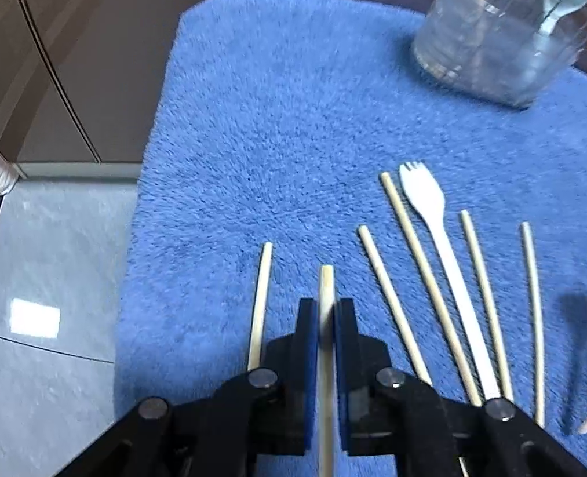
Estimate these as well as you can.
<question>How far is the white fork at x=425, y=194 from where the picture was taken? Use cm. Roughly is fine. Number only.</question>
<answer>23</answer>
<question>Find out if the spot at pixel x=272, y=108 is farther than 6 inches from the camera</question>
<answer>yes</answer>
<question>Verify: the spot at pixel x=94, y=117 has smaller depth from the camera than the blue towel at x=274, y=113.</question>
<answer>no</answer>
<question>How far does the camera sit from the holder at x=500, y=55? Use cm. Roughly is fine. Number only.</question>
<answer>23</answer>
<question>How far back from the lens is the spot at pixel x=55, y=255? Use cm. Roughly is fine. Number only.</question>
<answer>63</answer>
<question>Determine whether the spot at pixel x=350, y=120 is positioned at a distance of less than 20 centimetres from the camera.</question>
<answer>no</answer>
